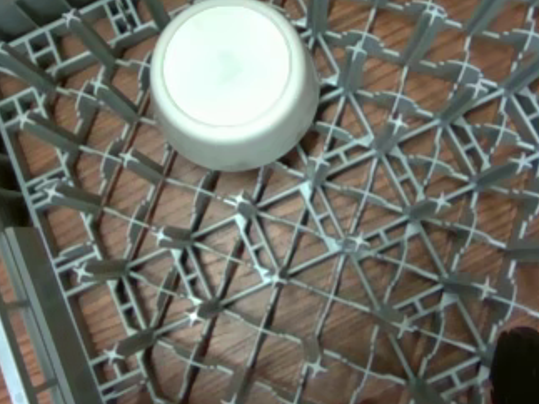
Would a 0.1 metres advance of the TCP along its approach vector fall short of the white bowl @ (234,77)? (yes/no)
Yes

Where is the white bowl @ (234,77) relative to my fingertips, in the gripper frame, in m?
Left: 0.004 metres, down: 0.024 metres, forward: 0.253 metres

